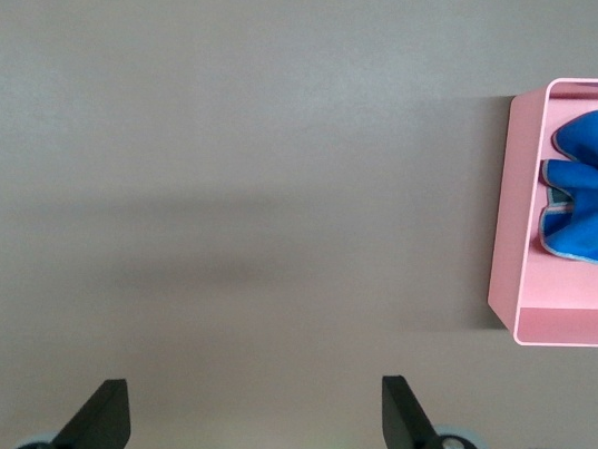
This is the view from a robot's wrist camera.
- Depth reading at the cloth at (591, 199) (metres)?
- 0.549 metres.
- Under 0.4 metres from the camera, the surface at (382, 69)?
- No.
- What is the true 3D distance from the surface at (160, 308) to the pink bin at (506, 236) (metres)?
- 0.503 metres.
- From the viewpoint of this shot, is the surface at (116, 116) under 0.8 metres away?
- Yes.
